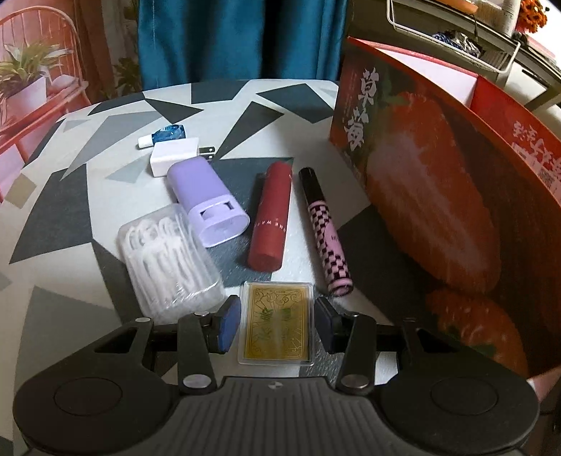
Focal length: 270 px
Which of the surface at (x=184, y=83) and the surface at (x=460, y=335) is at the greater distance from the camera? the surface at (x=184, y=83)
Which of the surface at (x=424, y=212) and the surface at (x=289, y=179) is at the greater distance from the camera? the surface at (x=289, y=179)
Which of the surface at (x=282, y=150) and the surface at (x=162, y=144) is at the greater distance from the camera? the surface at (x=282, y=150)
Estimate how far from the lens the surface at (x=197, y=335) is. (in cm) around 8.1 centimeters
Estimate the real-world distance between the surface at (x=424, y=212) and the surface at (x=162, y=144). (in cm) around 24.1 centimeters
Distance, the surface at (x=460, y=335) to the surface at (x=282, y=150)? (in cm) around 24.2 centimeters
